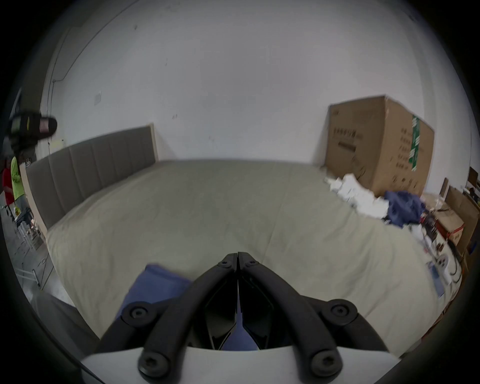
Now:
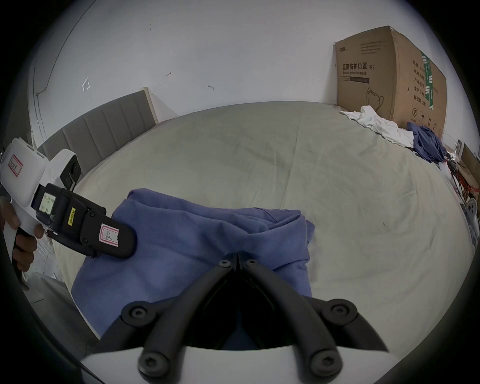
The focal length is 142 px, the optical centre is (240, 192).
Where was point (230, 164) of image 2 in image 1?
[219, 248]
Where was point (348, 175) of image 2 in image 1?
[304, 266]
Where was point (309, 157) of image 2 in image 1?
[278, 247]
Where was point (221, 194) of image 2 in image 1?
hidden
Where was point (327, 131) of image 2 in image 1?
[303, 213]
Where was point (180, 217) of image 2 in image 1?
hidden
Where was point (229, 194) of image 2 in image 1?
hidden
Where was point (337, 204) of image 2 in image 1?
hidden
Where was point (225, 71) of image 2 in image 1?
[226, 124]
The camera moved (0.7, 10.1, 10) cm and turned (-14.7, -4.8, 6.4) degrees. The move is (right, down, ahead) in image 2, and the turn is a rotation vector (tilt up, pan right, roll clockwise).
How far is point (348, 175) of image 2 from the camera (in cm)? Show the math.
In image 1: (304, 266)
Lens distortion: too large to triangulate
Depth ≈ 18.2 cm
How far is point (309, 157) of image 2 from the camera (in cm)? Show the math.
In image 1: (278, 247)
Lens distortion: too large to triangulate
Depth ≈ 23.3 cm
